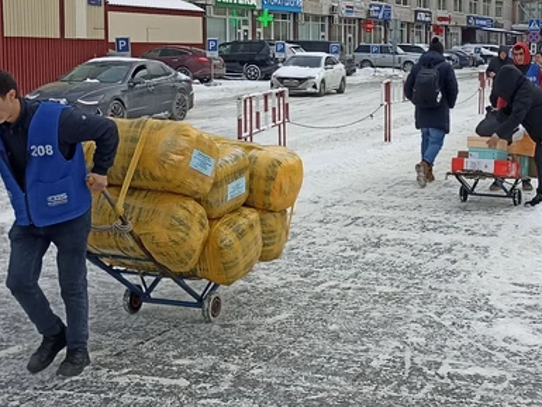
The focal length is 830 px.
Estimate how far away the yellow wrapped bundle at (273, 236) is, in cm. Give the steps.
Endpoints: (272, 211), (272, 261)
Physical size ≈ 34.5 cm
Size in pixels = 261 - 211 = 50 px
Depth = focal length * physical size / size in pixels = 830 * 34.5 / 50 = 572.7 cm
